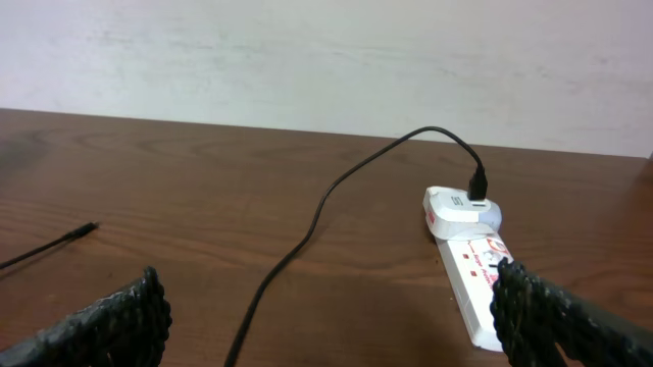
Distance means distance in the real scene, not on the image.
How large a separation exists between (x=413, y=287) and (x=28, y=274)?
36.1cm

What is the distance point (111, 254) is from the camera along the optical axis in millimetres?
332

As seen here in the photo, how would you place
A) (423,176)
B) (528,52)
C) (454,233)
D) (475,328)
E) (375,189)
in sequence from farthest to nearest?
1. (528,52)
2. (423,176)
3. (375,189)
4. (454,233)
5. (475,328)

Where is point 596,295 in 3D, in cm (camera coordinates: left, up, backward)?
(-26.1, -10.8, -31.3)

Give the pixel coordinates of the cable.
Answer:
(310, 230)

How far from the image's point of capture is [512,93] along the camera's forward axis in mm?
563

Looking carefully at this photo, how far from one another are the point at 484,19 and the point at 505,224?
1.068ft

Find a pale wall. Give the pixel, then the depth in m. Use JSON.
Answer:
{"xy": [327, 51], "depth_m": 0.542}

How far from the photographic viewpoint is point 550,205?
44.2 centimetres

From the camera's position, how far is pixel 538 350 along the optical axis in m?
0.07

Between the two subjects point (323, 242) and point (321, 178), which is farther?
point (321, 178)

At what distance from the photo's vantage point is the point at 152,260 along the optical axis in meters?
0.33

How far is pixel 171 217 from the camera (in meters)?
0.39

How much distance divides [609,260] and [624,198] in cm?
17.4

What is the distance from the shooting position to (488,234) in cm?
33.5

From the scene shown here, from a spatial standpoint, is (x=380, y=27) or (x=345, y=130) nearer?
(x=380, y=27)

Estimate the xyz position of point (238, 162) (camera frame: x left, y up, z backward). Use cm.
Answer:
(13.0, 2.9, -50.7)

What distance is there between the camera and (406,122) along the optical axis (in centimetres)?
60.2

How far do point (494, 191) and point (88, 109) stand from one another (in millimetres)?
722

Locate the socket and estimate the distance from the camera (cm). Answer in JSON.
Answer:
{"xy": [471, 285], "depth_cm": 28.6}
